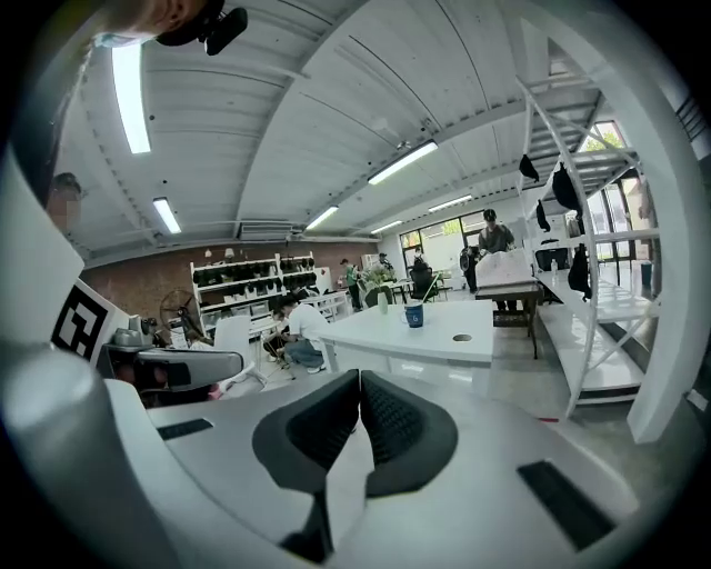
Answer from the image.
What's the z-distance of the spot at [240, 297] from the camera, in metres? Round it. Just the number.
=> 4.1
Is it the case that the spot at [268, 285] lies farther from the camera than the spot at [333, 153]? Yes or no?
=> yes
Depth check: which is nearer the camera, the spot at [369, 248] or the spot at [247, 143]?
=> spot at [247, 143]
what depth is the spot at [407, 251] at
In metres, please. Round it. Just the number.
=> 6.0
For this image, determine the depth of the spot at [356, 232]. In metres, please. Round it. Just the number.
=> 6.2
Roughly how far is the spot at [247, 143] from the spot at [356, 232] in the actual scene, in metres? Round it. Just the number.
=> 4.7
